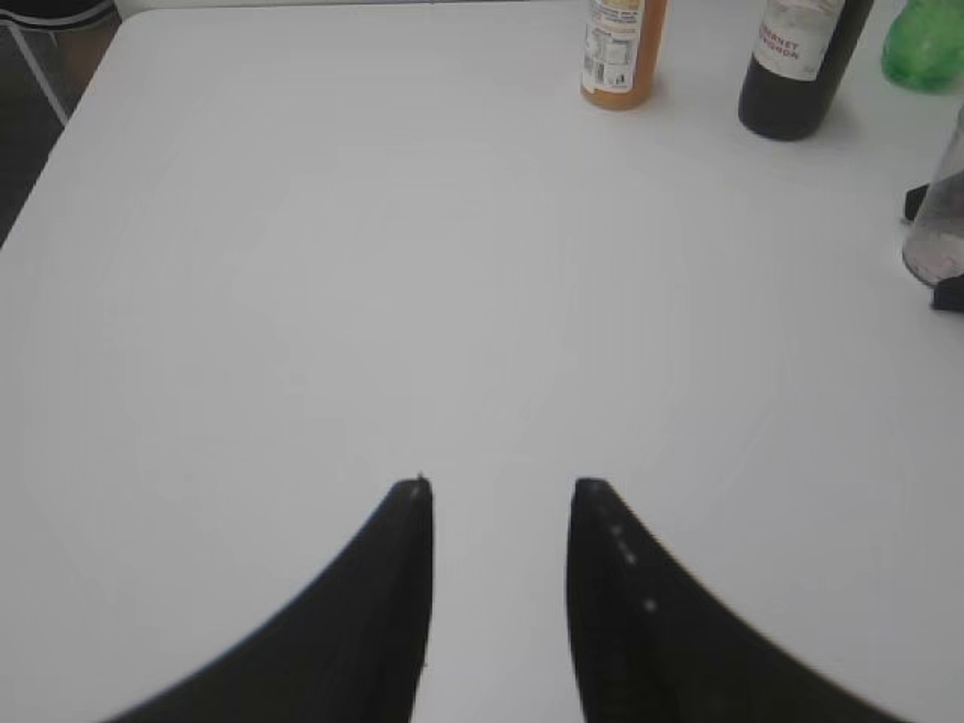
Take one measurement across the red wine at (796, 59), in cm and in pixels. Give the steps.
Real size ≈ 5.6 cm
Opposite edges: (757, 43), (841, 77)
Size in pixels = √((841 - 757)² + (77 - 43)²) = 91 px
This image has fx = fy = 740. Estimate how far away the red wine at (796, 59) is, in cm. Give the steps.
Depth = focal length · real size / size in pixels = 740 · 5.6 / 91 = 45.5 cm
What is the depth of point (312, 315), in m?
0.421
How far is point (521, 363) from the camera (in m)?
0.399
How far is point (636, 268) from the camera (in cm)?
44.2
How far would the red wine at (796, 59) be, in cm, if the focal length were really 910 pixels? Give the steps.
Depth = focal length · real size / size in pixels = 910 · 5.6 / 91 = 56.0 cm
